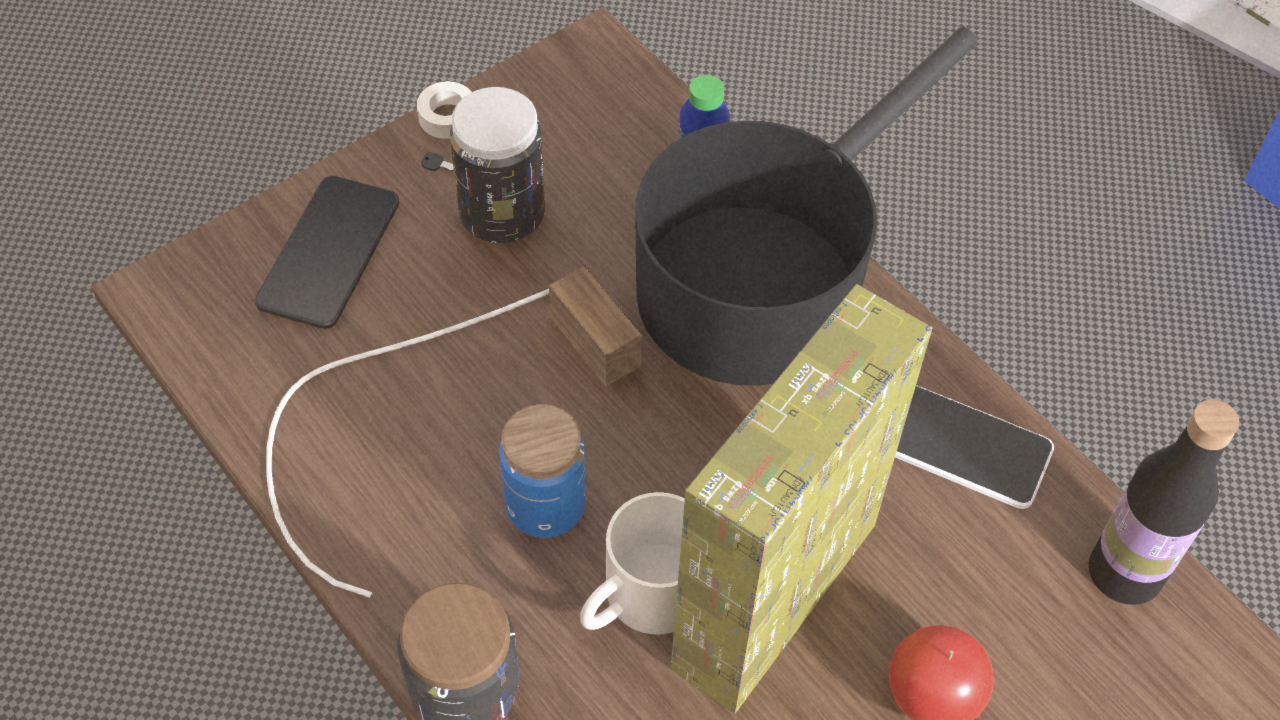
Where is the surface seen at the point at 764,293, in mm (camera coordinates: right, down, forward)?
(110, -59, 1439)

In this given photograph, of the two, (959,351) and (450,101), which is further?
(450,101)

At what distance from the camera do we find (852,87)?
2707 mm

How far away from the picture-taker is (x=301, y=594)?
2182 millimetres

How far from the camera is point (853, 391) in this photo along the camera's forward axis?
1053 millimetres

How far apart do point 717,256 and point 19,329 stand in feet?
4.49

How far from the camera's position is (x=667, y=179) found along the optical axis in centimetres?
141.2

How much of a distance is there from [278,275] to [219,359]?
0.307ft

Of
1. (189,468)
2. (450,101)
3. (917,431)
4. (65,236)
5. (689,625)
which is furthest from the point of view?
(65,236)

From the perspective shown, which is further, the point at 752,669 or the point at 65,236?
the point at 65,236

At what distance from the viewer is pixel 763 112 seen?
8.769 feet

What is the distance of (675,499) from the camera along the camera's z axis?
1235 millimetres

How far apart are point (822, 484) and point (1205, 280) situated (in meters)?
1.64

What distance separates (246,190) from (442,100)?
1096 mm

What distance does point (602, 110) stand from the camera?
156.0 centimetres

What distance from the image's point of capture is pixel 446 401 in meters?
1.38

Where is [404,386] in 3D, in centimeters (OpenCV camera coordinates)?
(-19.9, 2.2, 138.3)
